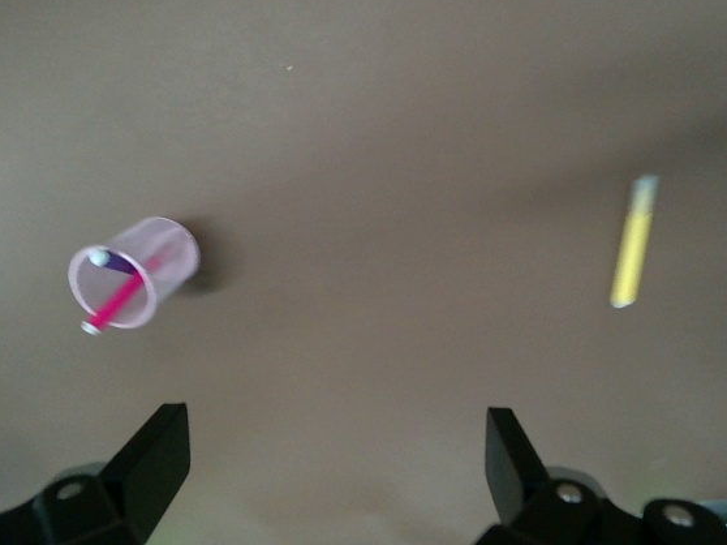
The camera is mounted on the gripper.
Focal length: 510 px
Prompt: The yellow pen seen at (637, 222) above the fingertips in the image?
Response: Yes.

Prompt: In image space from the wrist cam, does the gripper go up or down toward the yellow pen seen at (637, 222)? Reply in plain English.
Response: Up.

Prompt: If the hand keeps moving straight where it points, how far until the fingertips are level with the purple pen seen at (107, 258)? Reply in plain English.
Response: 0.333 metres in the pointing direction.

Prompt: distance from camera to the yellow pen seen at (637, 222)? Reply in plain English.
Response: That's 0.478 metres.

